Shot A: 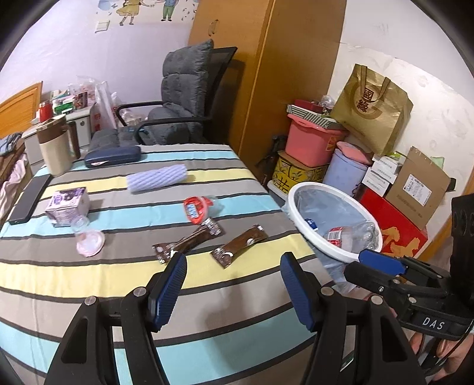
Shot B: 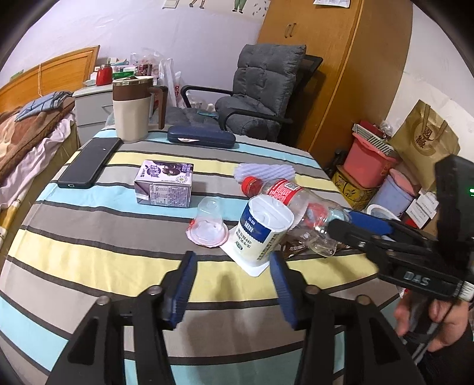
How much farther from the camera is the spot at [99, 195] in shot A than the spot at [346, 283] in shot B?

0.066 m.

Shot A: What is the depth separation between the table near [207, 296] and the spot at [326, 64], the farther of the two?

0.476 m.

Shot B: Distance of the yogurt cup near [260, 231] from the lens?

0.155 m.

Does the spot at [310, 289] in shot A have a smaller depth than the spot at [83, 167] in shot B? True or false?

True.

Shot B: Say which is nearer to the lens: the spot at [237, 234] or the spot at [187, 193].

The spot at [237, 234].

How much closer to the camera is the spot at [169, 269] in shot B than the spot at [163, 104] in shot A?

0.580 m.

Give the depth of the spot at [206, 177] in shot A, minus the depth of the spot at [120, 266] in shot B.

0.216 m.

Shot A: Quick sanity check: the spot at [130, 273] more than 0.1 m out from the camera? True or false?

True.

